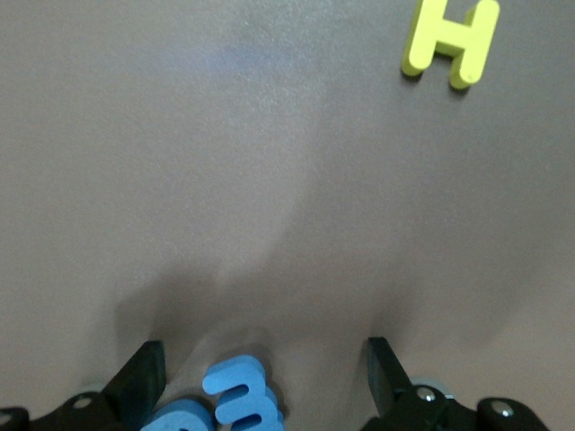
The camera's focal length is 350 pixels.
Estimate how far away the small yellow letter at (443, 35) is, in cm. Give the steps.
Real span ≈ 3.0 cm
Opposite edges: (411, 27), (488, 47)
Span in pixels = √((488 − 411)² + (47 − 27)²) = 80 px
Distance = focal length × real span / span in pixels = 350 × 3.0 / 80 = 13.1 cm
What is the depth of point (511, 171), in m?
0.143
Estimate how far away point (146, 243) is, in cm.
14.1
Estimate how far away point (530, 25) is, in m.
0.138
